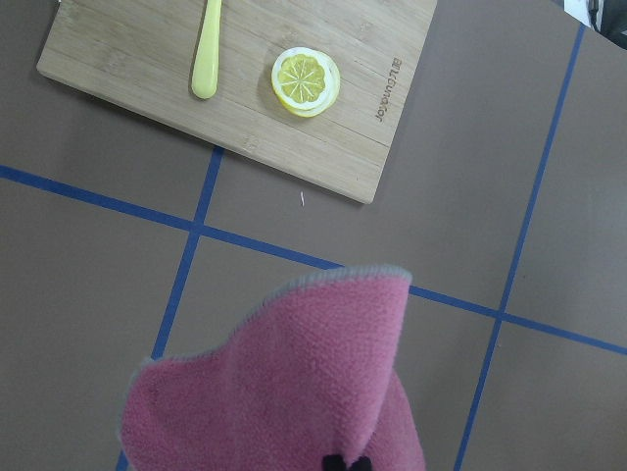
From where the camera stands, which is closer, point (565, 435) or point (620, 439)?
point (565, 435)

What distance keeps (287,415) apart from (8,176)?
0.346m

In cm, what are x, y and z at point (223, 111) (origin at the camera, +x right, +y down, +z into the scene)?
(-8.4, -11.9, 42.7)

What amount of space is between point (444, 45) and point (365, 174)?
18.5cm

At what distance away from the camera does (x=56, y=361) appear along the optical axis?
40.4 cm

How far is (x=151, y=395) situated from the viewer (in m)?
0.215

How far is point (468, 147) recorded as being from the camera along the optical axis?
21.49 inches

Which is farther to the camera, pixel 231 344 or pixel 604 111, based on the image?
pixel 604 111

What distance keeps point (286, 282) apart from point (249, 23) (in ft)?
0.835

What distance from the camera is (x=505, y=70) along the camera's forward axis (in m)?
0.558

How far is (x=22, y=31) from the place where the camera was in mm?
378

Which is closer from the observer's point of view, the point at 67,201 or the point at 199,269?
the point at 67,201

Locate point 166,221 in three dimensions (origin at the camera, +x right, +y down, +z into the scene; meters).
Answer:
(-0.139, -0.016, 0.429)

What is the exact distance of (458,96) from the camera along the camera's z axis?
0.536m

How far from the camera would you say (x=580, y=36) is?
59.9 cm

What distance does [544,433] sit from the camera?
0.620m

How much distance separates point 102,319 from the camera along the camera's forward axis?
41.5 cm

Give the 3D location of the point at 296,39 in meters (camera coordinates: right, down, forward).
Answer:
(-0.017, -0.195, 0.447)

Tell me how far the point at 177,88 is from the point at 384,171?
0.231 meters

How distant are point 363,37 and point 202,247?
27.2 cm

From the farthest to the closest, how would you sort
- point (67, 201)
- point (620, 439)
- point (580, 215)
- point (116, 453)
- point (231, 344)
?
point (620, 439), point (580, 215), point (116, 453), point (67, 201), point (231, 344)

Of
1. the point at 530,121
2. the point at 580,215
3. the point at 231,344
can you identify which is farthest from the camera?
the point at 580,215
